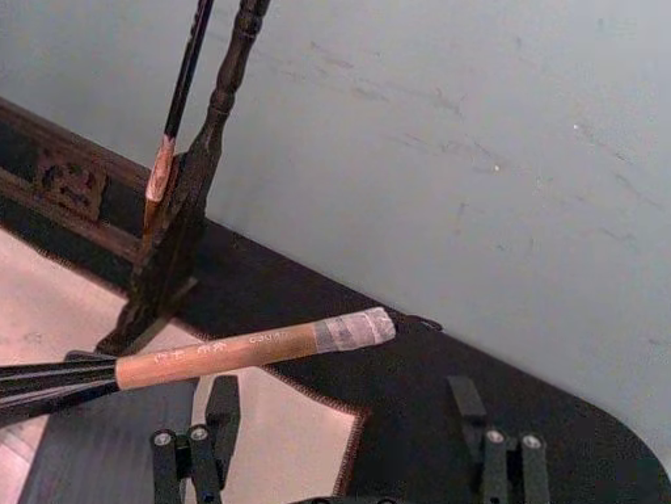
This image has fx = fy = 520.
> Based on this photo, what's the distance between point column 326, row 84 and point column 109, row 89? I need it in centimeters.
approx. 21.3 cm
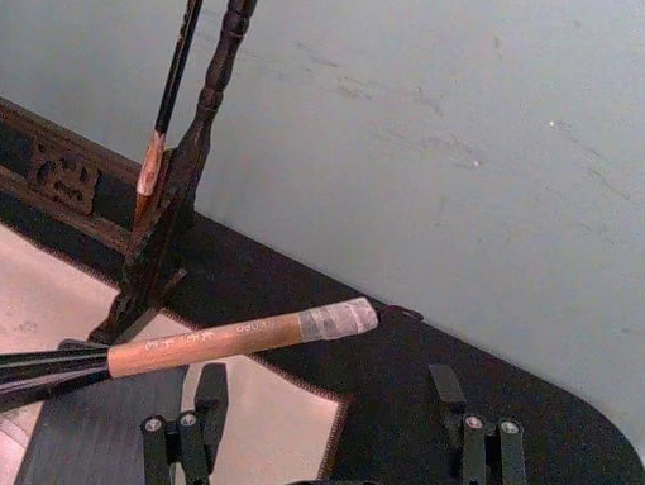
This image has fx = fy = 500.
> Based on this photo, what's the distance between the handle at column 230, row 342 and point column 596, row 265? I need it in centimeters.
approx. 36.3 cm
